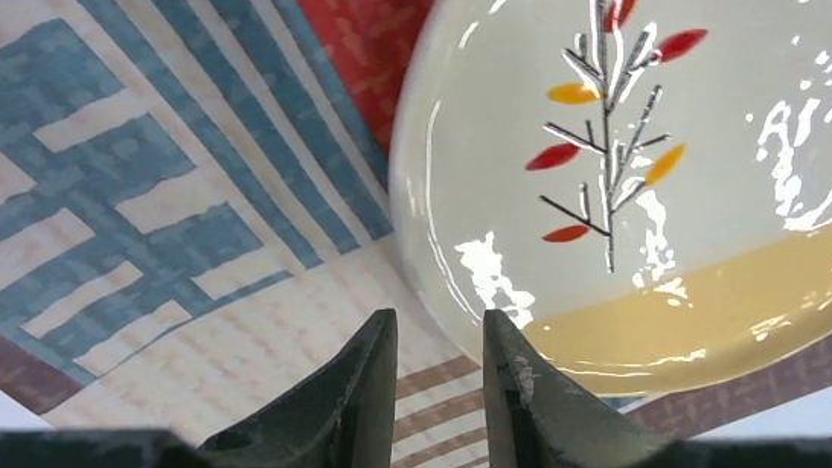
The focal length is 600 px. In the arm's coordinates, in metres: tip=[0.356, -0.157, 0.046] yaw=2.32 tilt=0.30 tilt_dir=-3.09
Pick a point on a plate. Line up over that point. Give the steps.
Plate: at (659, 144)
Spot straight below the gripper: (422, 265)
Error right in the image ≈ 0.068 m
Error up in the image ≈ 0.027 m
Image right, in the arm's axes = (cos(yaw), sin(yaw)) = (cos(2.32), sin(2.32)) = (-0.681, 0.732)
Image up, in the arm's axes = (-sin(yaw), cos(yaw)) = (-0.732, -0.681)
Move = error right · image right + error up · image up = 0.068 · (-0.681, 0.732) + 0.027 · (-0.732, -0.681) = (-0.066, 0.031) m
Goal = tip + move = (0.356, -0.157) + (-0.066, 0.031) = (0.290, -0.126) m
Distance to move = √((-0.066)² + 0.031²) = 0.073 m
Lined up to begin with (within 0.02 m)? 0.073 ≥ 0.02, so no
